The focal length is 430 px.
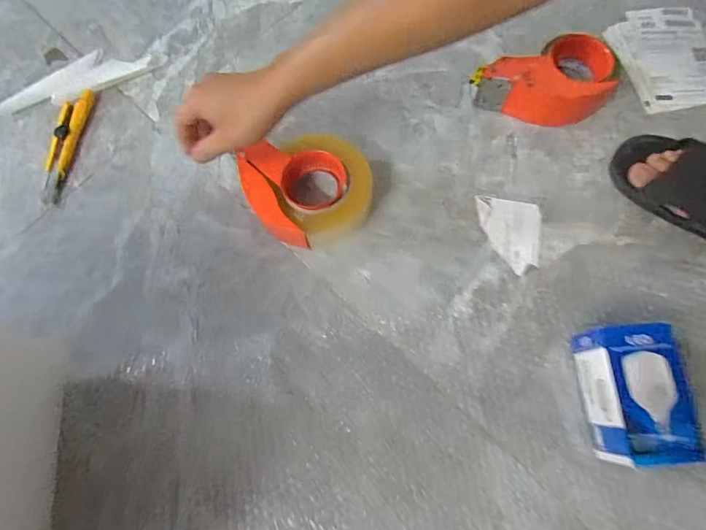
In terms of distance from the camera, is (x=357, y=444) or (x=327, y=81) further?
(x=357, y=444)

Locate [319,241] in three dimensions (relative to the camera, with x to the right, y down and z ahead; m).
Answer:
(-0.042, -0.030, 0.542)

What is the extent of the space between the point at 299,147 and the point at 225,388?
301mm

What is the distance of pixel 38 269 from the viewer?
0.556 meters

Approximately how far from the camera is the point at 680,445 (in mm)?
399

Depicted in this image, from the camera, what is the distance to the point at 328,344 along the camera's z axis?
1.669 feet

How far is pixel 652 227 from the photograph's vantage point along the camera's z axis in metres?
0.537

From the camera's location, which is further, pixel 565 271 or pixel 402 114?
pixel 402 114

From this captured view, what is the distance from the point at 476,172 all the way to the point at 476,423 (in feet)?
1.031

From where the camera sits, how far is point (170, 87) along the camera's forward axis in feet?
2.078

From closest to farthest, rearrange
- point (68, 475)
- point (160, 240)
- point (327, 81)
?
point (327, 81) < point (68, 475) < point (160, 240)

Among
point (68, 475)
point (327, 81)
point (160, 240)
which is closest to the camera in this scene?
point (327, 81)

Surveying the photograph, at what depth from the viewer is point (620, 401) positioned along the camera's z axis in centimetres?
41.3

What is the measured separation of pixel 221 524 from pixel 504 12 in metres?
0.543

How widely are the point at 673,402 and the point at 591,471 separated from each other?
115 mm

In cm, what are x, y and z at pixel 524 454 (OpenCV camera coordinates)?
(18.7, 20.6, 46.7)

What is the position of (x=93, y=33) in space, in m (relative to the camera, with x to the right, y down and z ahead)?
(-0.400, -0.356, 0.661)

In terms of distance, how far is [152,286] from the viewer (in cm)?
54.4

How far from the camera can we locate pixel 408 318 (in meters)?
0.514

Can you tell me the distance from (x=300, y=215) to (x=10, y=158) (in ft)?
1.448

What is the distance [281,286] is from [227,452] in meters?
0.200

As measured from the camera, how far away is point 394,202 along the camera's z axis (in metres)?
0.561

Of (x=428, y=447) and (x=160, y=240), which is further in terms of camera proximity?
(x=160, y=240)
